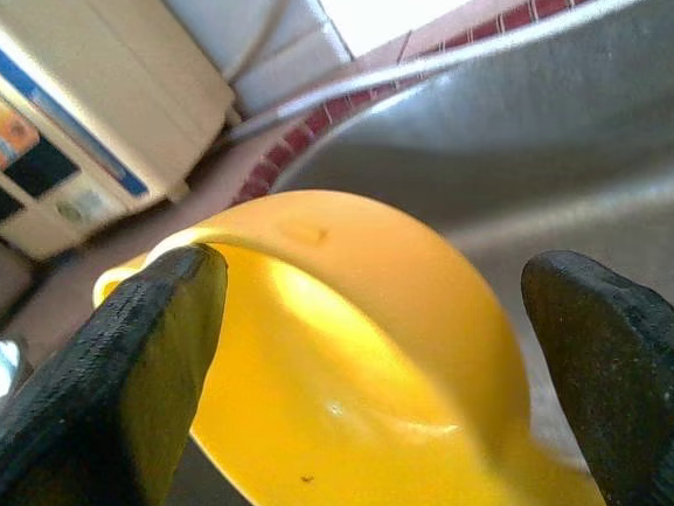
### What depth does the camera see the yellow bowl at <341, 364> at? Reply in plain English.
The camera is 150 millimeters from the yellow bowl at <341, 364>.

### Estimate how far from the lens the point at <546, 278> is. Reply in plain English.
90 millimeters.

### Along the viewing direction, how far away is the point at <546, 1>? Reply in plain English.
Around 256 millimeters.

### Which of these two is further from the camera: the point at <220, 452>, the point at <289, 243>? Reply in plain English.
The point at <220, 452>, by depth.

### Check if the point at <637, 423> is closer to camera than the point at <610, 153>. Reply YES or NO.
YES

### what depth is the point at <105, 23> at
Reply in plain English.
The point at <105, 23> sits about 323 millimeters away.

